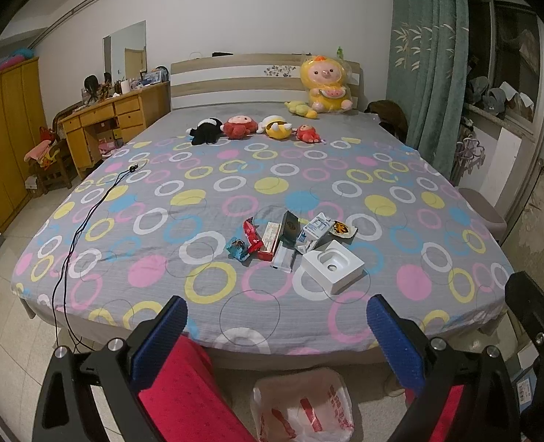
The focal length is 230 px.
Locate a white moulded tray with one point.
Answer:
[332,267]

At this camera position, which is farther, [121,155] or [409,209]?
[121,155]

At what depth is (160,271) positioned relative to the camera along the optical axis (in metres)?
0.439

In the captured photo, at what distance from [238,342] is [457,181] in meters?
1.679

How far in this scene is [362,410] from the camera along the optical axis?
50.5 centimetres

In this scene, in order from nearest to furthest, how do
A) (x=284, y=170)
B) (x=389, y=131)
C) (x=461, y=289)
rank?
(x=461, y=289) → (x=284, y=170) → (x=389, y=131)

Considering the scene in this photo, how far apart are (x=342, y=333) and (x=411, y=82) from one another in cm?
189.9

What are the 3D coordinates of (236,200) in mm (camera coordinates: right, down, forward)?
(-103, -61, 655)

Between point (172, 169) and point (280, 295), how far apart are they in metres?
0.701

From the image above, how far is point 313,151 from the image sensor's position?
975 millimetres

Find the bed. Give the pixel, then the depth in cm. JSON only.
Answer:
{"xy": [242, 177], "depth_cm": 76.3}

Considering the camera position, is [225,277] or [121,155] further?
[121,155]

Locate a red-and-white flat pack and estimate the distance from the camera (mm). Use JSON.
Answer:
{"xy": [268, 242], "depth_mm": 486}

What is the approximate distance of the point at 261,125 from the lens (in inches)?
44.29

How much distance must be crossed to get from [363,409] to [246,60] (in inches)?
95.56

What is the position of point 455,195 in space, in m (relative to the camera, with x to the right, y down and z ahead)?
(0.772, -0.121, 0.714)

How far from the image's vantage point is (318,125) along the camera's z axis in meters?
1.348

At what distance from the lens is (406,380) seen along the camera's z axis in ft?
0.197

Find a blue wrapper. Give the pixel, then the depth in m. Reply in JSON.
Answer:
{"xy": [238, 248], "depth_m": 0.469}

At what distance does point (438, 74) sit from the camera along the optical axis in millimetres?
879

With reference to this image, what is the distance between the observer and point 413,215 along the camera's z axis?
612mm

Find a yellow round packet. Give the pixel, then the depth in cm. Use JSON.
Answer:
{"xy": [341, 228], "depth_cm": 54.9}

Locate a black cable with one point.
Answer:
(83, 226)
